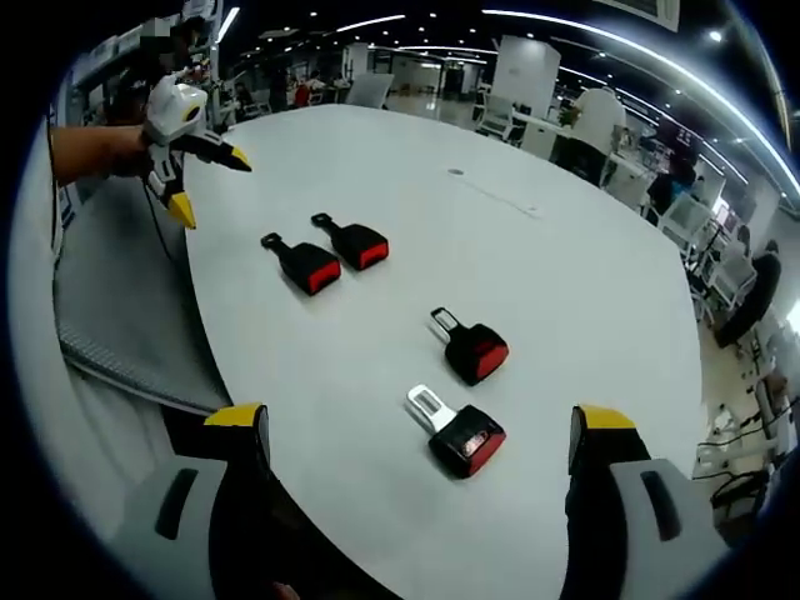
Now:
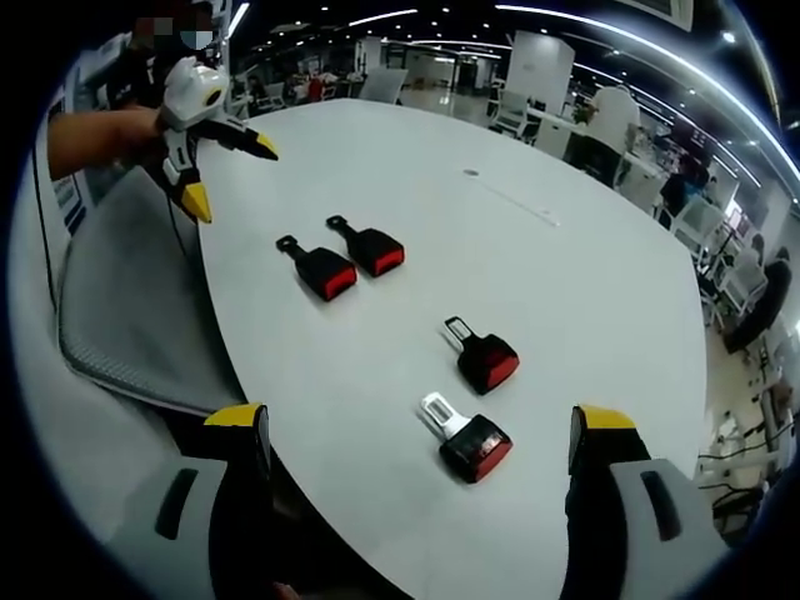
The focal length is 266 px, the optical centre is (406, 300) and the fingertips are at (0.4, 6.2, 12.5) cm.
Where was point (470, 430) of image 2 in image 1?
[461, 422]
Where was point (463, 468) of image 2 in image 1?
[455, 462]
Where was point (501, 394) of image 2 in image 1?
[492, 384]
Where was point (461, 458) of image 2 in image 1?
[452, 452]
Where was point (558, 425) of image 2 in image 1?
[552, 416]
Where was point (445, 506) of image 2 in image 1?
[437, 504]
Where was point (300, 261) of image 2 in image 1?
[284, 257]
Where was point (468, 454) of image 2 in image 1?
[459, 447]
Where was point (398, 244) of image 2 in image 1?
[382, 238]
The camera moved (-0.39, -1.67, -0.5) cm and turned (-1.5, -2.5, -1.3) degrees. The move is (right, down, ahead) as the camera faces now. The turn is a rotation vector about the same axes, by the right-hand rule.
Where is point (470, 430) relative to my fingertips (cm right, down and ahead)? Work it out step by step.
Match in image 1: (461, 422)
Lens distortion: too large to triangulate
Depth ≈ 20.6 cm
Right of the camera ≈ 5.5 cm
Down from the camera ≈ 11.3 cm
From the fingertips = (right, down, depth) − fingertips = (5.5, 11.3, 20.6) − (0.4, 6.2, 12.5) = (5.1, 5.1, 8.1) cm
Is that point where the fingertips would close? no
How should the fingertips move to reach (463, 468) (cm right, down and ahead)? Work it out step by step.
Match in image 1: (455, 462)
Lens distortion: too large to triangulate
Depth ≈ 18.8 cm
Right of the camera ≈ 4.7 cm
Down from the camera ≈ 14.2 cm
From the fingertips = (right, down, depth) − fingertips = (4.7, 14.2, 18.8) − (0.4, 6.2, 12.5) = (4.3, 8.0, 6.3) cm
Is that point where the fingertips would close? no
